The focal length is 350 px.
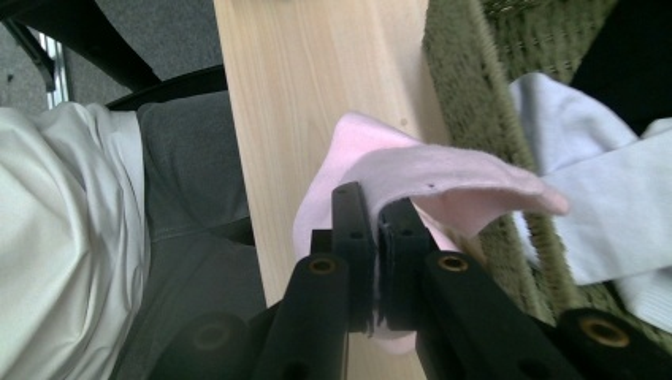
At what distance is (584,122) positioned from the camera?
23.8cm

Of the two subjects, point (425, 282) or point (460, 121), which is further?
point (460, 121)

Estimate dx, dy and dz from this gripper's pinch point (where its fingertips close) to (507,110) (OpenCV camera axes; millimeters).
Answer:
(74, -45, 53)

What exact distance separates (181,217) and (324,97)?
0.761ft

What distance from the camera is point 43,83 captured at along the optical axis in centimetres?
122.1

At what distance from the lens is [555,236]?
0.15 m

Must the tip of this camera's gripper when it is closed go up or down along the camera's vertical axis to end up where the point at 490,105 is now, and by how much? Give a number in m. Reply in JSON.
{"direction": "up", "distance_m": 0.051}

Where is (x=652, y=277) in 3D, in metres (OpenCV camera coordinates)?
(0.209, 0.058, 0.226)

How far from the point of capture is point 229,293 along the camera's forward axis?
418 millimetres

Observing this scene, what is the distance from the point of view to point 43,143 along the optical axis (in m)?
0.34

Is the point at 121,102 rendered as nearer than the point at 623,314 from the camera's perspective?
No

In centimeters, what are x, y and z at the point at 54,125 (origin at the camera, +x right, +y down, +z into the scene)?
(-31.5, -7.2, 38.4)

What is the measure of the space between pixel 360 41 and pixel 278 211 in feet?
0.56

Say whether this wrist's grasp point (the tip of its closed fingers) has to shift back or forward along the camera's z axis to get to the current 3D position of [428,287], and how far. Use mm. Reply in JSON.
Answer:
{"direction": "back", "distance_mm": 42}

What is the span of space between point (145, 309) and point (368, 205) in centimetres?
38.3

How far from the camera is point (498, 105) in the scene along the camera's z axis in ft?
0.56

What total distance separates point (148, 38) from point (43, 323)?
3.753 feet

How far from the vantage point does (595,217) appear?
232mm

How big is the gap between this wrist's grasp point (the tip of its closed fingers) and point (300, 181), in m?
0.20

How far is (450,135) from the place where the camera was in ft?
0.91

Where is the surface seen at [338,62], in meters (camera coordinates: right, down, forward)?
(0.003, -0.115, 0.311)

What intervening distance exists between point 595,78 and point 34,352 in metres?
0.50

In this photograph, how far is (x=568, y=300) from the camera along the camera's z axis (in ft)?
0.49

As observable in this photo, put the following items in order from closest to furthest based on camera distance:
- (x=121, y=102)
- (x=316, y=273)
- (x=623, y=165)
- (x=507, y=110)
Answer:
(x=316, y=273)
(x=507, y=110)
(x=623, y=165)
(x=121, y=102)

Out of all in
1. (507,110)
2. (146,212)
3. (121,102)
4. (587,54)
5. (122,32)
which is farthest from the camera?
(122,32)

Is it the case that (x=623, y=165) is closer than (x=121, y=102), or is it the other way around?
(x=623, y=165)

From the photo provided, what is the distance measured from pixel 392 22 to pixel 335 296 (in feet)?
0.99
